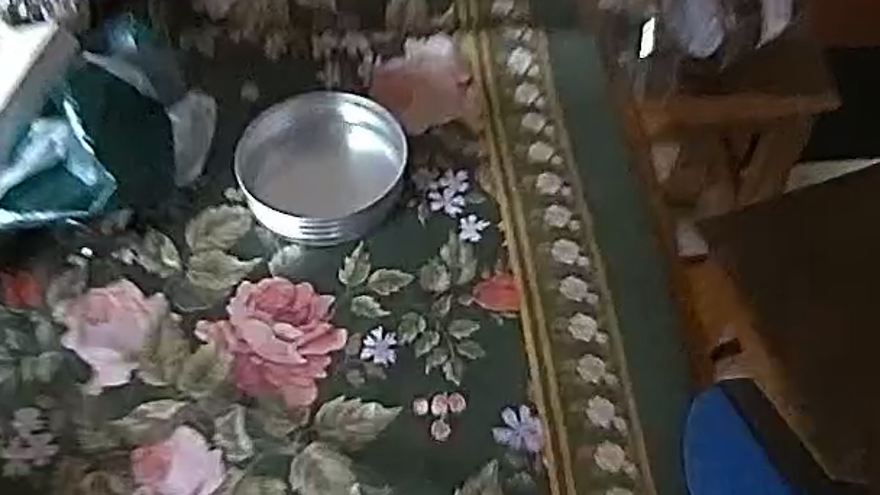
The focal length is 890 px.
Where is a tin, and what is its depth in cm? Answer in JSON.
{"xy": [324, 162], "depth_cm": 38.5}
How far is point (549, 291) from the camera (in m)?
0.335
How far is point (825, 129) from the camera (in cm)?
128.1
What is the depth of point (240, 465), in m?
0.299
